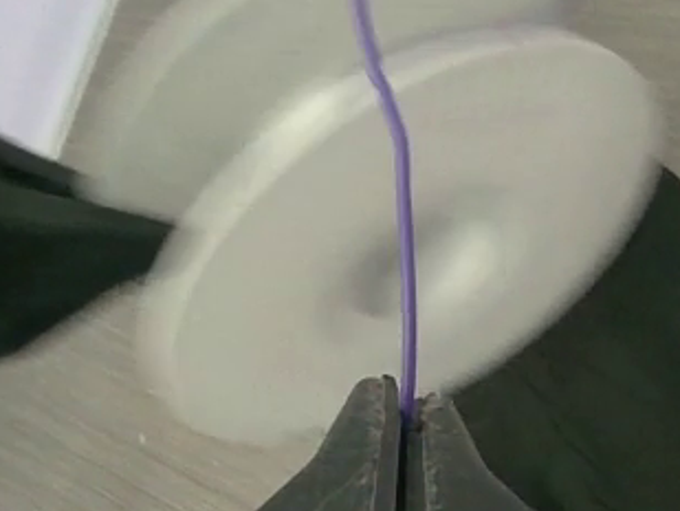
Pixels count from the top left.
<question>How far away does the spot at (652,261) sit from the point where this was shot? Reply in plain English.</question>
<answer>Looks like 51.2 centimetres.</answer>
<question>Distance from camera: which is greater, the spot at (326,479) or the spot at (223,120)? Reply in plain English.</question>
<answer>The spot at (223,120) is the farther one.</answer>
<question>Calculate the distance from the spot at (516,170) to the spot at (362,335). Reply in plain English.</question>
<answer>approx 8.0 centimetres</answer>
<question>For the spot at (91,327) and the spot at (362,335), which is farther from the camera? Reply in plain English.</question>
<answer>Probably the spot at (91,327).</answer>
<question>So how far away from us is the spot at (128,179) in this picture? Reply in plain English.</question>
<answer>It's about 33.8 centimetres away.</answer>
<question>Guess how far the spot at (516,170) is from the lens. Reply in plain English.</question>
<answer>It's about 32.0 centimetres away.</answer>
